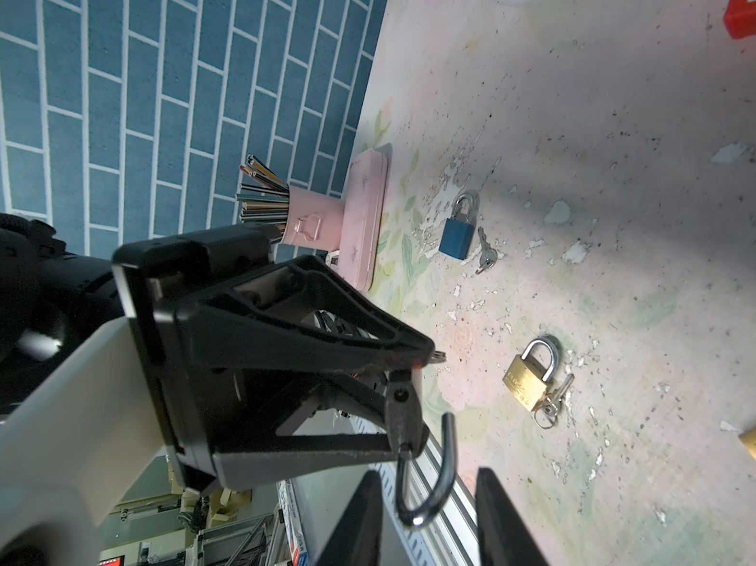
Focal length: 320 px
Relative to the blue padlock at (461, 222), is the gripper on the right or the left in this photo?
left
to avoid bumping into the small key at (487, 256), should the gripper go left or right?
left
